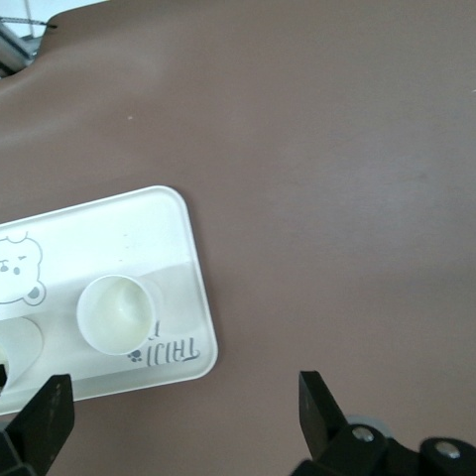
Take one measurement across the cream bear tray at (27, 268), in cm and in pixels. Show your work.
True span: about 22.2 cm
Edge pixels: (57, 210), (98, 395)
Span in the image = sqrt((98 - 57)^2 + (395 - 210)^2) = 189 px
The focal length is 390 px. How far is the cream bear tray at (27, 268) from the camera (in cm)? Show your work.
Depth = focal length * true span / span in the image = 390 * 22.2 / 189 = 45.8 cm
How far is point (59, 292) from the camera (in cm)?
45.5
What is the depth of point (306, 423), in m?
0.136
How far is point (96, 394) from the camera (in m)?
0.444
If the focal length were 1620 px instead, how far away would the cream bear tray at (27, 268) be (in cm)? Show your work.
Depth = focal length * true span / span in the image = 1620 * 22.2 / 189 = 190.3 cm
